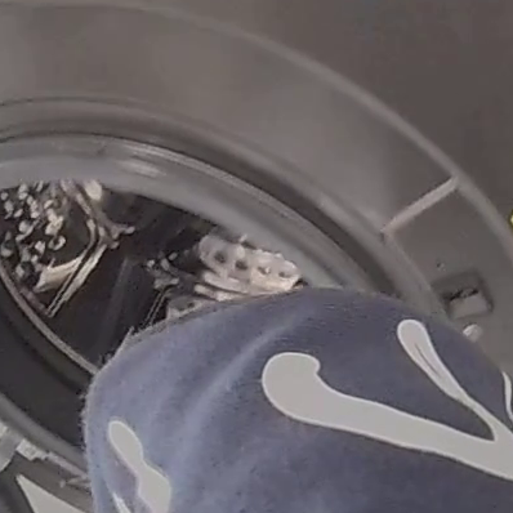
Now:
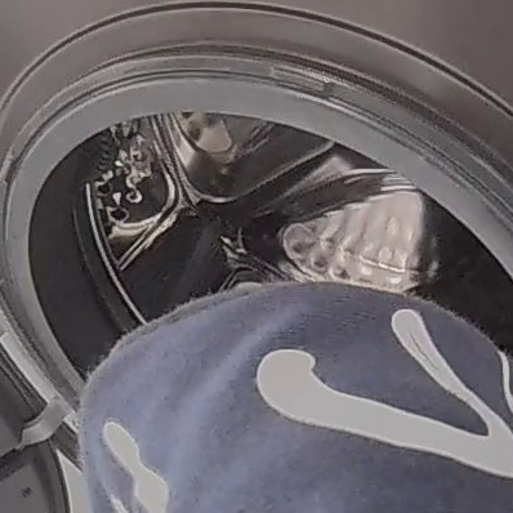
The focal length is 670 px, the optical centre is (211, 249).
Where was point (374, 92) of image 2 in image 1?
[144, 144]
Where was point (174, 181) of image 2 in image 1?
[93, 220]
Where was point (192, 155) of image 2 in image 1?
[103, 194]
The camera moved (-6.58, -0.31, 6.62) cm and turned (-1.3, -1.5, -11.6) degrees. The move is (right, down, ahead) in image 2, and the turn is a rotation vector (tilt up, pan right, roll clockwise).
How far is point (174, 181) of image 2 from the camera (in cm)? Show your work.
In image 1: (93, 220)
Lens distortion: small
Corrected for the turn = (93, 220) rotated by (1.3, 1.5, 11.6) degrees = (120, 184)
Shift in x = 120 - 174 = -54 px
Pixels from centre = 120 - 211 = -91 px
Depth = (focal length * move right - pixels from centre * move ahead) / shift = (670 * (-6.58) - (-91) * 6.62) / (-54) = (-4408.6 - (-602.42)) / (-54) = -3806.18 / (-54) = 70.5 cm
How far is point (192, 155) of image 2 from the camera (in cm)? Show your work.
In image 1: (103, 194)
Lens distortion: small
Corrected for the turn = (103, 194) rotated by (1.3, 1.5, 11.6) degrees = (135, 160)
Shift in x = 135 - 192 = -57 px
Pixels from centre = 135 - 211 = -76 px
Depth = (focal length * move right - pixels from centre * move ahead) / shift = (670 * (-6.58) - (-76) * 6.62) / (-57) = (-4408.6 - (-503.12)) / (-57) = -3905.48 / (-57) = 68.5 cm
